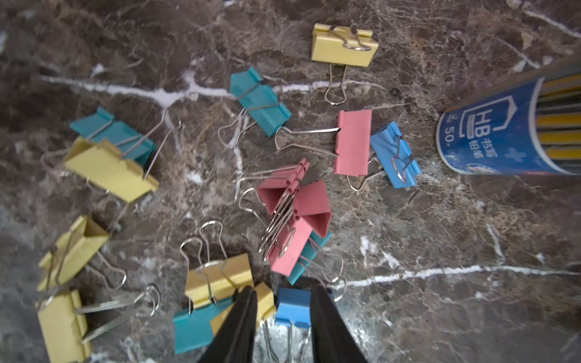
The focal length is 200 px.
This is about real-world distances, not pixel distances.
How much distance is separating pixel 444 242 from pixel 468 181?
5.8cm

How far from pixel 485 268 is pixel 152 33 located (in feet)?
1.200

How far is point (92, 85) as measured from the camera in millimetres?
170

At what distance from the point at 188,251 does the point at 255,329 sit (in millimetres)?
136

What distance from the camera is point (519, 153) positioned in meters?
0.130

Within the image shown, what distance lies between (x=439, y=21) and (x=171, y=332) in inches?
14.14

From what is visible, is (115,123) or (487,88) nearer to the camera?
(115,123)

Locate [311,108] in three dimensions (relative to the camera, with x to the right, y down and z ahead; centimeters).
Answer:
(2.5, -6.1, 18.2)

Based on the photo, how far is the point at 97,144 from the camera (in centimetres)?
12.6

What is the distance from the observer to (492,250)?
0.646ft

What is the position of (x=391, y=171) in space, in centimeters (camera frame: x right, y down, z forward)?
(9.5, -0.7, 17.9)

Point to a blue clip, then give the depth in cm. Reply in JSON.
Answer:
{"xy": [293, 306], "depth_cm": 16.7}

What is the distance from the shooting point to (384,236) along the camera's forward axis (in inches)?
7.47

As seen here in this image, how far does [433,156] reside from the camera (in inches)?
7.50

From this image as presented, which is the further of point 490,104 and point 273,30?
point 273,30

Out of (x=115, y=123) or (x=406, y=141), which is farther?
(x=406, y=141)

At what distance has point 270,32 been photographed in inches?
7.00

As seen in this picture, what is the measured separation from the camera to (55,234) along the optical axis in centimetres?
17.2
